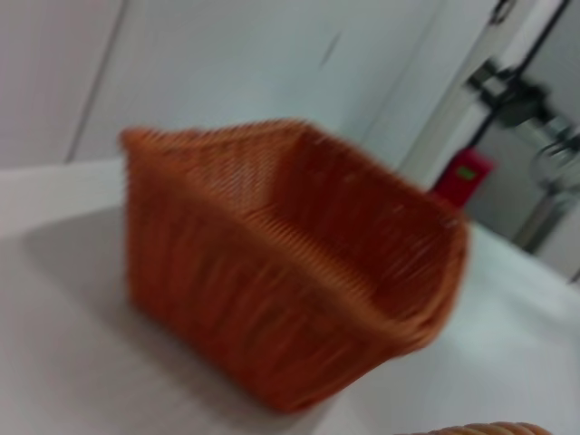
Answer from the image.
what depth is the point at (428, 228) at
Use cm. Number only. 49.3
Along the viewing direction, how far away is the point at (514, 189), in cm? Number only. 278.4
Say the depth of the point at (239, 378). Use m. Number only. 0.319
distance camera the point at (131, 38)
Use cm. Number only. 44.1
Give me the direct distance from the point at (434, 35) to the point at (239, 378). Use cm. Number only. 106.1
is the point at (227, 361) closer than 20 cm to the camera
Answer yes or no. no
